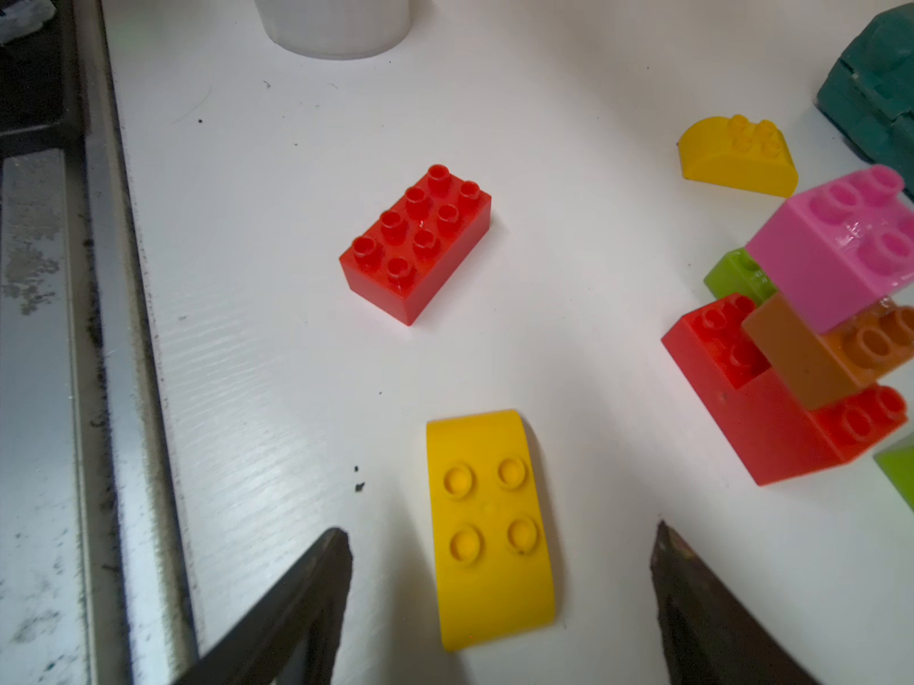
Imagine a barrier running down the right edge of the frame. Which would be nearer to it sideways, the small pink lego brick located at (843,246) or the yellow brick located at (493,569)?
the small pink lego brick
If the small pink lego brick located at (843,246) slid straight away from the gripper, which way would it move across this image, right or left?
right
